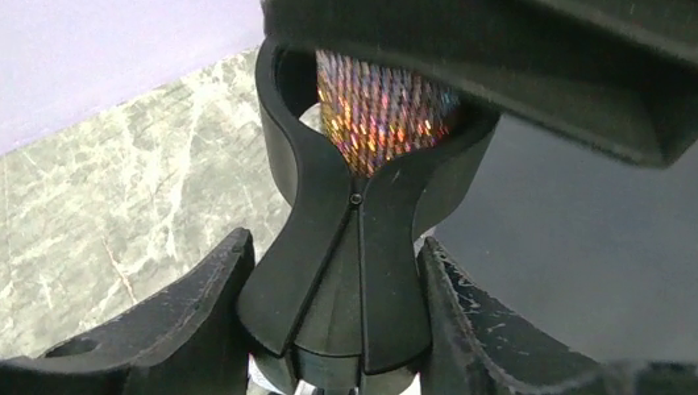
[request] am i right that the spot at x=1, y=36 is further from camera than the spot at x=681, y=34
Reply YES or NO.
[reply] YES
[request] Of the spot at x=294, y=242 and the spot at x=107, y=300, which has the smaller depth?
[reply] the spot at x=294, y=242
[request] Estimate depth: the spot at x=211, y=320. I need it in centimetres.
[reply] roughly 9.6 centimetres
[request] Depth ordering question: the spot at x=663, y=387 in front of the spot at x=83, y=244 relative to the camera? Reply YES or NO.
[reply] YES
